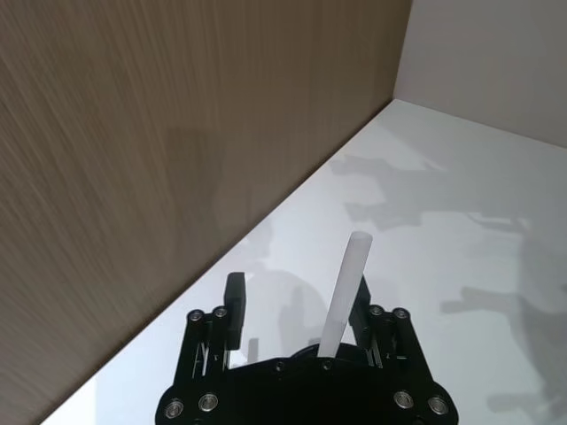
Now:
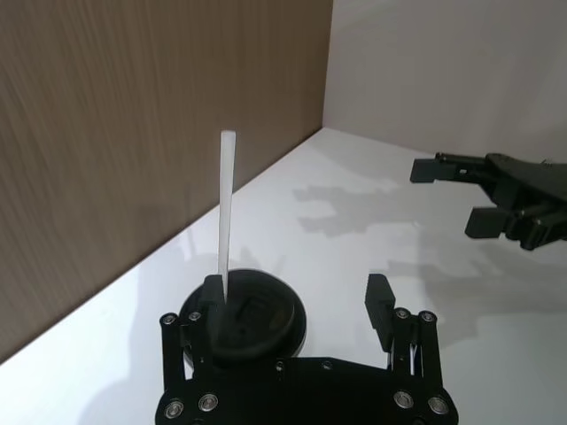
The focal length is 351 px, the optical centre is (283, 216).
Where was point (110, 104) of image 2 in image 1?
[167, 113]
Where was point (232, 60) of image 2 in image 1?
[306, 36]
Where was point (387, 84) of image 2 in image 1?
[482, 49]
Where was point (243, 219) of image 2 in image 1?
[309, 221]
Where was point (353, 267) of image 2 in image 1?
[440, 292]
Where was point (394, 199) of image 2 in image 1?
[484, 199]
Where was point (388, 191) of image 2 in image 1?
[476, 187]
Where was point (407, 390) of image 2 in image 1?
on the gripper
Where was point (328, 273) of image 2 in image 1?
[410, 298]
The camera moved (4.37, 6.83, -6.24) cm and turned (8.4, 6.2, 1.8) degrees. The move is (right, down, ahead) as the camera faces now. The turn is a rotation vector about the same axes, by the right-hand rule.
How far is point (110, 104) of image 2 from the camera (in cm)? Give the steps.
Same point in image 1: (167, 113)
Lens distortion: small
Corrected for the turn = (167, 113) rotated by (-8.4, -6.2, -1.8) degrees = (125, 168)
Disparity in y = 168 - 104 = 64 px
Pixels from centre = 168 - 216 = -48 px
Depth = (focal length * move down - pixels from centre * move ahead) / disparity = (351 * 6.83 - (-48) * (-6.24)) / 64 = (2397.33 - 299.52) / 64 = 2097.81 / 64 = 32.8 cm
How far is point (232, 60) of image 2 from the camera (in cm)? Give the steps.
Same point in image 1: (306, 36)
Lens distortion: small
Corrected for the turn = (306, 36) rotated by (-8.4, -6.2, -1.8) degrees = (263, 97)
Disparity in y = 97 - 60 = 37 px
Pixels from centre = 97 - 216 = -119 px
Depth = (focal length * move down - pixels from centre * move ahead) / disparity = (351 * 6.83 - (-119) * (-6.24)) / 37 = (2397.33 - 742.56) / 37 = 1654.77 / 37 = 44.7 cm
